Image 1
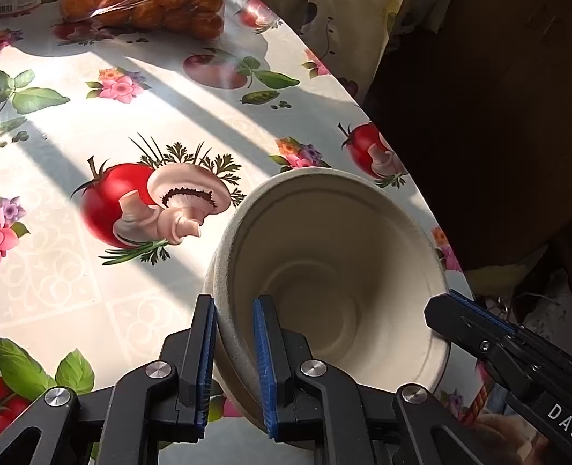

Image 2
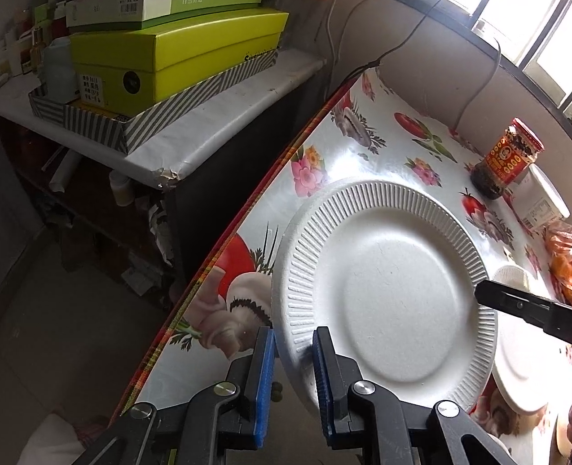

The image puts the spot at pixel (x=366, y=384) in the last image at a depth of 7.4 cm.
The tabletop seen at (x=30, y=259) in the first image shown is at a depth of 14.4 cm.
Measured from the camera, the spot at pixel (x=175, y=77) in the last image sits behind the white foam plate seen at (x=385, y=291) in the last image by 6.7 cm.
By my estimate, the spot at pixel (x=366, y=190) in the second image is 16.8 cm from the camera.
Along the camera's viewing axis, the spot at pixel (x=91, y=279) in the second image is 72.6 cm out.
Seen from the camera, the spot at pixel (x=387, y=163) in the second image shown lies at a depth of 30.6 cm.
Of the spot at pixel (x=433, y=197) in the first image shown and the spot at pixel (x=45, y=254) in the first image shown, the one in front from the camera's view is the spot at pixel (x=45, y=254) in the first image shown.
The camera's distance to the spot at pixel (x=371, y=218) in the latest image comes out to 16.9 cm.
